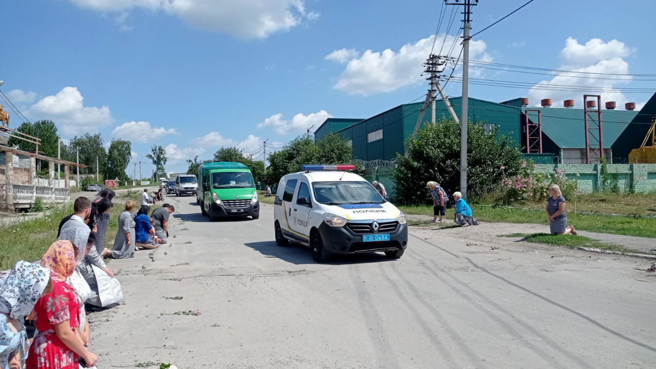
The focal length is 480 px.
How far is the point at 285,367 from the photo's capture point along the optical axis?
14.3 ft

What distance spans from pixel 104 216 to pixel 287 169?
37.8 metres

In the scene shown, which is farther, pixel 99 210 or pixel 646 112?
pixel 646 112

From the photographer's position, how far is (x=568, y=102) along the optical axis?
58.1 meters

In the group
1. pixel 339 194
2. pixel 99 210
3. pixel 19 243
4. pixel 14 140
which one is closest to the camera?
pixel 99 210

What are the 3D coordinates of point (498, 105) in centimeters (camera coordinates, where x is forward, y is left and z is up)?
(4947, -1774, 823)

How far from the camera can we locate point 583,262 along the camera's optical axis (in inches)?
368

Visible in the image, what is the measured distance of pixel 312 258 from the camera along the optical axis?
10.3 meters

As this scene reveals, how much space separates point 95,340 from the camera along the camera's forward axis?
17.0 feet

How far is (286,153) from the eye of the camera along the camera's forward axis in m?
46.9

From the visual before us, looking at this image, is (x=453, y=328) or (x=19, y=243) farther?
(x=19, y=243)

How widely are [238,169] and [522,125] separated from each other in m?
39.4

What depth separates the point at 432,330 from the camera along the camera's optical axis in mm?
5324

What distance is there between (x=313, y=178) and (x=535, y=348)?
276 inches

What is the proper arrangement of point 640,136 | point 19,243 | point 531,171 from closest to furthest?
point 19,243 < point 531,171 < point 640,136

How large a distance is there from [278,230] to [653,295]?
27.2 ft

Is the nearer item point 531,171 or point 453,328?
point 453,328

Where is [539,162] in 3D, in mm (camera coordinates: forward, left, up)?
(46938, -20843, 2164)

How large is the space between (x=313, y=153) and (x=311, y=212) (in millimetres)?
31373

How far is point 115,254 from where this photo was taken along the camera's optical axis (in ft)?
35.4

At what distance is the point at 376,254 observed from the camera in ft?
35.1

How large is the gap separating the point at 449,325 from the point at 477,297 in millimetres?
1446

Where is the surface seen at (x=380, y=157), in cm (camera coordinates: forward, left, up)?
(5188, -577, 295)
